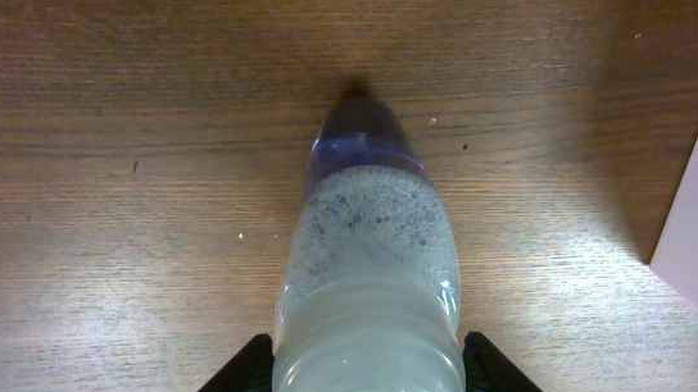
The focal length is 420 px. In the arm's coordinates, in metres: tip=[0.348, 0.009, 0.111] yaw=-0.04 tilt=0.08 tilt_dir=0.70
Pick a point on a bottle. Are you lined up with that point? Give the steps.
Bottle: at (367, 373)
Where the gripper would land: (369, 355)
Offset right in the image ≈ 0.000 m
Offset up in the image ≈ 0.010 m (measured parallel to the ground, though from here the point appears below the landing spot)
Image right, in the arm's axes = (cos(yaw), sin(yaw)) = (cos(-0.04), sin(-0.04)) = (0.999, -0.040)
Image up, in the arm's axes = (-sin(yaw), cos(yaw)) = (0.040, 0.999)
Move = offset right × image right + offset up × image up = 0.000 × (0.999, -0.040) + 0.010 × (0.040, 0.999) = (0.000, 0.010) m
Goal = tip + move = (0.348, 0.009) + (0.000, 0.010) = (0.348, 0.019) m
Length of the move = √(0.000² + 0.010²) = 0.010 m
Lined up (within 0.02 m)? 0.010 < 0.02, so yes
